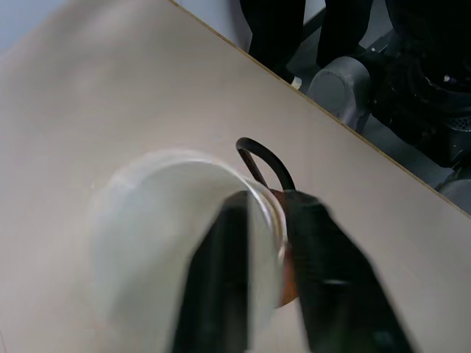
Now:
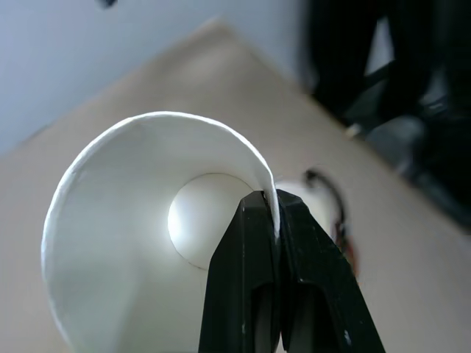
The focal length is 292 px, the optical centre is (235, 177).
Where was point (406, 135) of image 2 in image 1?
[350, 76]
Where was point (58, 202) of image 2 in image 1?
moved
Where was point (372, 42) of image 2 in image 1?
out of view
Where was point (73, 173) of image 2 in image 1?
moved
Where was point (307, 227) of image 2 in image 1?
on the gripper
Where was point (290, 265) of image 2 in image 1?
on the gripper
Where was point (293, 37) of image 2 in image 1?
out of view
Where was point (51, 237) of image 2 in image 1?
moved
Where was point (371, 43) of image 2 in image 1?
out of view
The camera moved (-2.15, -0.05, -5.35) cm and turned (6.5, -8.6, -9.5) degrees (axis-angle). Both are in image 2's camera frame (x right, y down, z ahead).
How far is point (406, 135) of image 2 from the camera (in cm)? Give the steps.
In image 1: (350, 76)
Lens distortion: small
Without the rotation = (350, 76) rotated by (-6.5, 8.6, 9.5) degrees = (413, 130)
Shift in x = 413 - 406 = 7 px, too small to triangulate
Depth by eye ≈ 47.5 cm
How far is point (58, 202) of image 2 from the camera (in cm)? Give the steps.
In image 1: it moved, so can't triangulate
Depth by eye ≈ 7.6 cm
